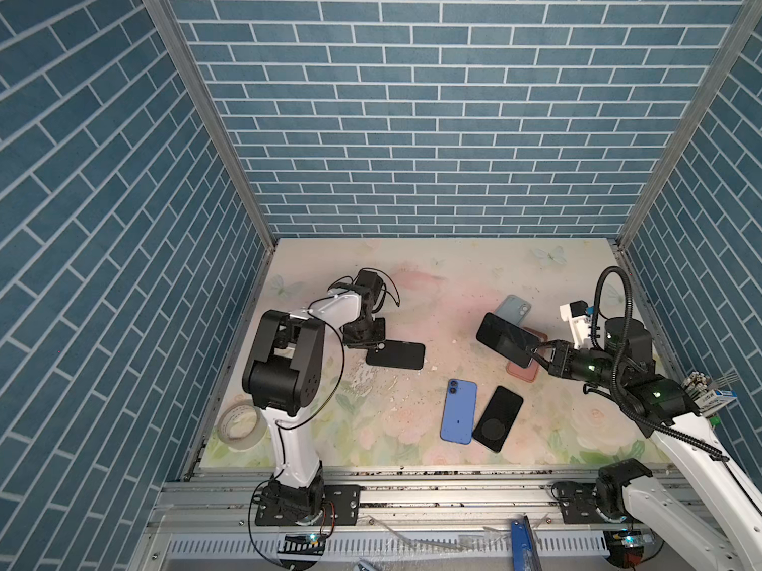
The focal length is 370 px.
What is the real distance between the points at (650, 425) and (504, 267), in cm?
68.6
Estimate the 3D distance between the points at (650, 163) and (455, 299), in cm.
67.8
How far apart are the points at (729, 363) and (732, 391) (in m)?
0.158
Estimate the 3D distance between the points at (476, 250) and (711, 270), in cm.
62.9
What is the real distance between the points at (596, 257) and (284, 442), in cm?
105.6
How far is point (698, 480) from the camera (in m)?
0.480
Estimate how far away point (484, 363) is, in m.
0.960
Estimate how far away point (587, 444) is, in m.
0.834
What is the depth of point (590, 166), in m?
1.057
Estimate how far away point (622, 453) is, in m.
0.821
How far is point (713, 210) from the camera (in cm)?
87.7
